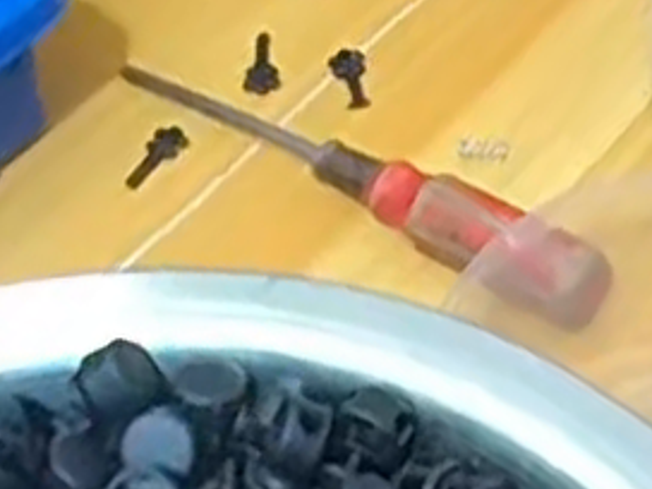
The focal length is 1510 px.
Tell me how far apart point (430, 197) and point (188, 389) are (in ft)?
0.450

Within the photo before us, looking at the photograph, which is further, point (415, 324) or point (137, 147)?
point (137, 147)

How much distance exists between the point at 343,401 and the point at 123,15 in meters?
0.286

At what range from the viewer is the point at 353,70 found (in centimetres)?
54.4

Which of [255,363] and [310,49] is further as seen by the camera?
[310,49]

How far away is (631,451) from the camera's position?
307mm

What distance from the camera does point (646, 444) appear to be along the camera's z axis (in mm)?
307

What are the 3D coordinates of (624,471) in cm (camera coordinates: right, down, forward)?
(6.1, 4.6, 30.6)

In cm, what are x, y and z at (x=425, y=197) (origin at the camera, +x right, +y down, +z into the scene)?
(3.0, -1.4, 45.9)

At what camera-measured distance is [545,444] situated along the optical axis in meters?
0.316

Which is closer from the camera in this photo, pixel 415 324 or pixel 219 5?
pixel 415 324

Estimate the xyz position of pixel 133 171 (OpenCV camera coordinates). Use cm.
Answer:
(-6.6, -2.5, 52.1)

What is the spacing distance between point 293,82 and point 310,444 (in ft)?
0.787

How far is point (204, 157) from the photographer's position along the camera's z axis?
0.523 metres

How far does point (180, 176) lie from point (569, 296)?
0.155m

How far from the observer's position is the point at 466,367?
0.327m

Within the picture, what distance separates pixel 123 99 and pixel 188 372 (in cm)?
22.0

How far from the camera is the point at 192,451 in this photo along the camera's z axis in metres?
0.321

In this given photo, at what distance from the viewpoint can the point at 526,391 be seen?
321 millimetres

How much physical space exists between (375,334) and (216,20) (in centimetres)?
25.9

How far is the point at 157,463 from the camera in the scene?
318 millimetres
